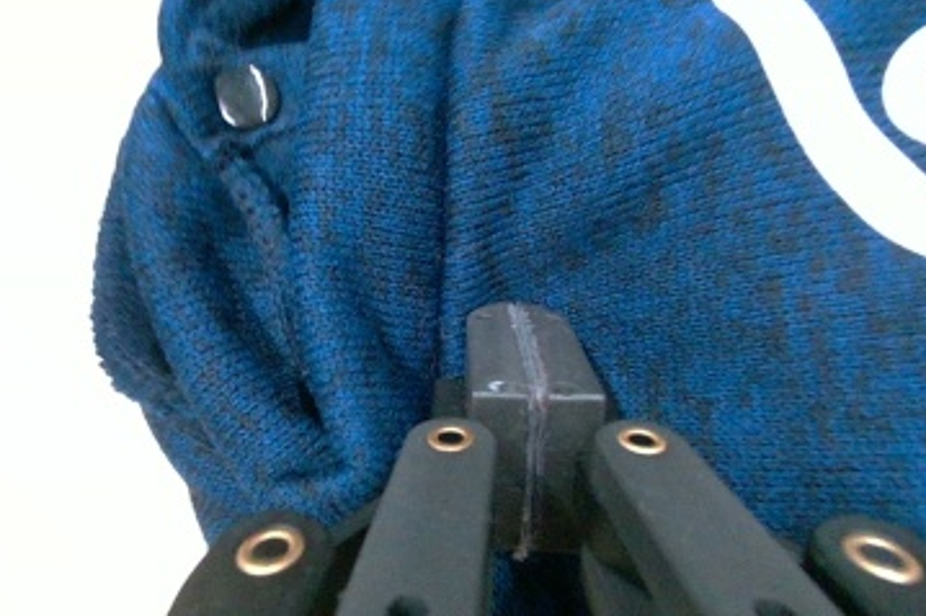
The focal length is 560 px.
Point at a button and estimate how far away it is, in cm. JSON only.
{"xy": [248, 101], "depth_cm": 13.2}
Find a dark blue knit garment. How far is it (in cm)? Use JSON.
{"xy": [687, 168], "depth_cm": 10.5}
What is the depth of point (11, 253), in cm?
15.1
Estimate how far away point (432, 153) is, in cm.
10.7
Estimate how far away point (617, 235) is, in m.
0.103
